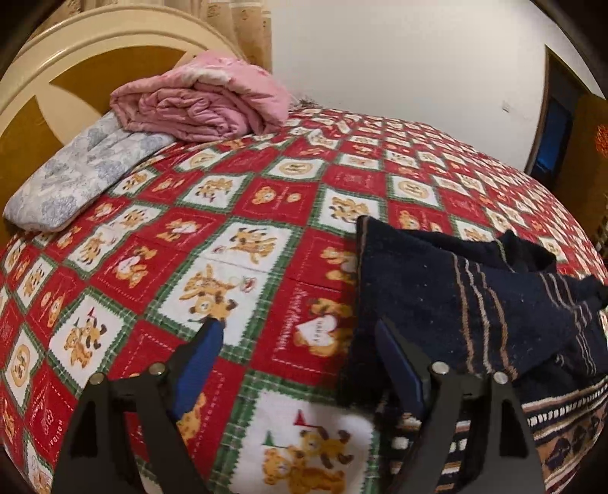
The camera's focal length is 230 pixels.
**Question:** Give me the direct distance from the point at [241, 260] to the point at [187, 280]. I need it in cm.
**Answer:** About 5.3 centimeters

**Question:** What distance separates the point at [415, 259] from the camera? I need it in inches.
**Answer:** About 7.2 inches

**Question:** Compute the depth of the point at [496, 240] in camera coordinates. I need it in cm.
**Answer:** About 23.6 centimeters

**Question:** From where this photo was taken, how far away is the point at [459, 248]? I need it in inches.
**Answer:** About 8.4 inches

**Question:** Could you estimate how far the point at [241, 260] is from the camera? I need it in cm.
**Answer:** About 20.9 centimeters

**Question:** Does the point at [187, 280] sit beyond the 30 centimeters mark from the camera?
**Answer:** No

